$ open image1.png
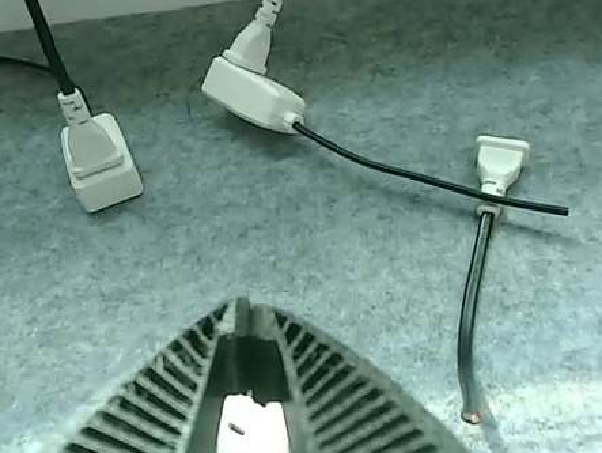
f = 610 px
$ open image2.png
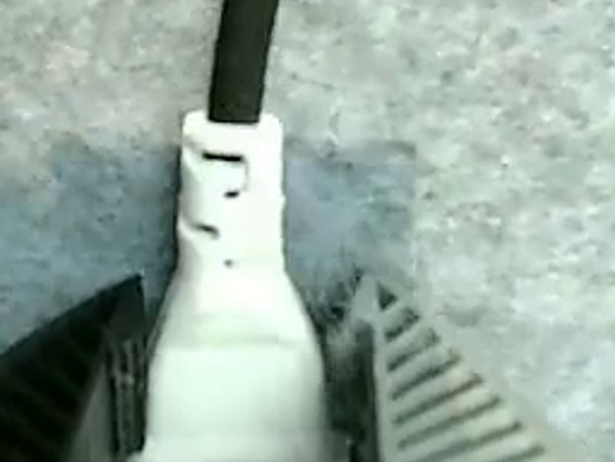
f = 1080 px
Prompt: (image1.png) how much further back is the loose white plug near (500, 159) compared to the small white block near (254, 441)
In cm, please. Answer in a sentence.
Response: Depth difference is 7.0 cm.

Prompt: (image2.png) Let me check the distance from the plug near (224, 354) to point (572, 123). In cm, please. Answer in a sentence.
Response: They're about 4.2 cm apart.

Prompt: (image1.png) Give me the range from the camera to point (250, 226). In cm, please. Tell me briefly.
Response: 27.8 cm.

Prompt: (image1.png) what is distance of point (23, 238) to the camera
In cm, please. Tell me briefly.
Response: 29.3 cm.

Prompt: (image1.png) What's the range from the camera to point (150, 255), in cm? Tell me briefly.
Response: 27.6 cm.

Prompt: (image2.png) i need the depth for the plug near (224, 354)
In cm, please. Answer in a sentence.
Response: It's roughly 11.3 cm from the lens.

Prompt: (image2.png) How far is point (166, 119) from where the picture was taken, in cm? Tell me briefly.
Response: Somewhere near 10.3 cm.

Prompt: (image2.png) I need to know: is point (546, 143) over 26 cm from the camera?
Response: No.

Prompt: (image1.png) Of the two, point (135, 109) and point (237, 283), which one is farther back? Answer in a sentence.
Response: The farther one is point (135, 109).

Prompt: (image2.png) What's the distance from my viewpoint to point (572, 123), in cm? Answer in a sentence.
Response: Its depth is about 10.6 cm.

